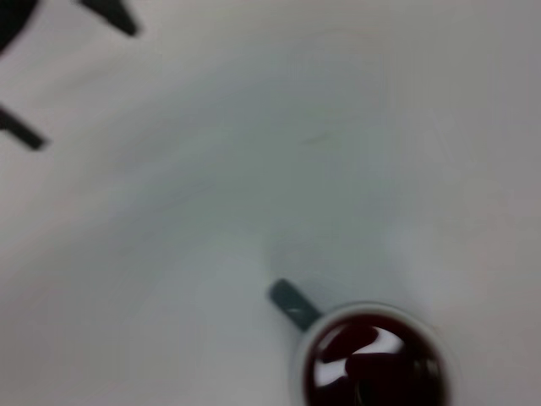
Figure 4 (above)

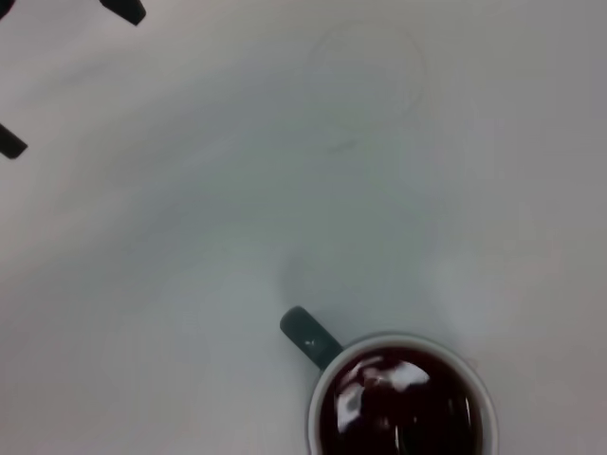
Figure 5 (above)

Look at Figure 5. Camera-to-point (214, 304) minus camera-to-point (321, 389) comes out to 0.100 meters.
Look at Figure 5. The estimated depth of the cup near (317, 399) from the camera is 0.254 meters.
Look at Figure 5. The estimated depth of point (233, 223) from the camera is 0.369 meters.
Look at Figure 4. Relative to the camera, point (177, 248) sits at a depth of 0.374 meters.
